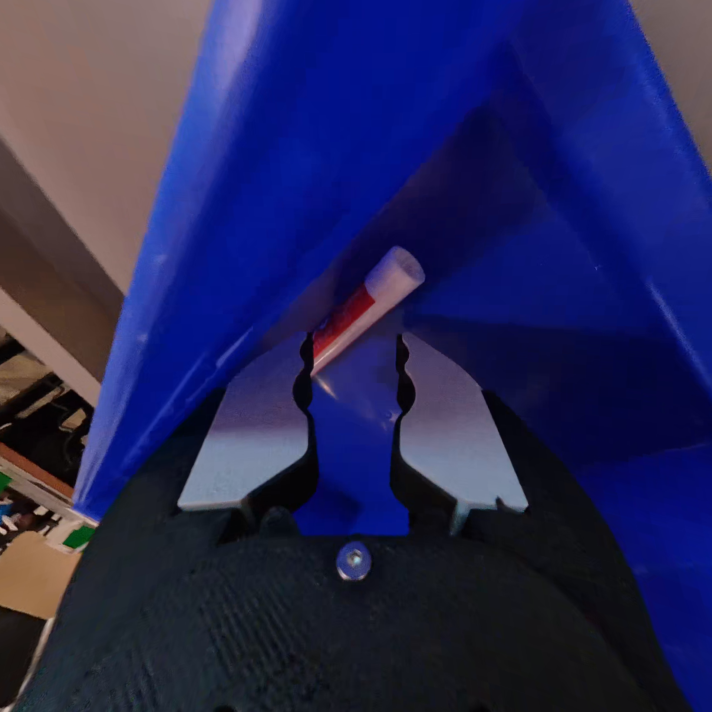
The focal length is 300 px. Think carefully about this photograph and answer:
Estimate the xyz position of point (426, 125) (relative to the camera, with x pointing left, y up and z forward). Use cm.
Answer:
(-1.8, 5.8, 7.6)

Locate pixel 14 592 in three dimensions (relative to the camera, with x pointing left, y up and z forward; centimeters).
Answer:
(131.9, -91.5, 115.5)

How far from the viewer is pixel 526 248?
113mm

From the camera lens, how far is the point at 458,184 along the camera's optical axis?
10.7 cm

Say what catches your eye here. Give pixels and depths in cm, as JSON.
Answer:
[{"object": "blue bin", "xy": [346, 154], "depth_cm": 5.8}, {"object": "red label", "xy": [363, 305], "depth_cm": 12.7}]

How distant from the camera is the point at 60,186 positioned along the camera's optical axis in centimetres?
16.1

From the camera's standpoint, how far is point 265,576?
4.8 cm

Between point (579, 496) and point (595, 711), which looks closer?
point (595, 711)

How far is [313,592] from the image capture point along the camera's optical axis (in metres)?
0.046

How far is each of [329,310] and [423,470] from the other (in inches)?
4.24

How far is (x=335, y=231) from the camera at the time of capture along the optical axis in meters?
0.097

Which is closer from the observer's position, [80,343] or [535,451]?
[535,451]

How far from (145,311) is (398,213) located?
97mm

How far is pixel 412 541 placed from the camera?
0.172 feet

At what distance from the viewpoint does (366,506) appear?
11.93 inches

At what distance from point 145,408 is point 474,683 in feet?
0.309

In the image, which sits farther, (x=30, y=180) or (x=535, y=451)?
(x=30, y=180)

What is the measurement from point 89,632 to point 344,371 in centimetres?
14.9
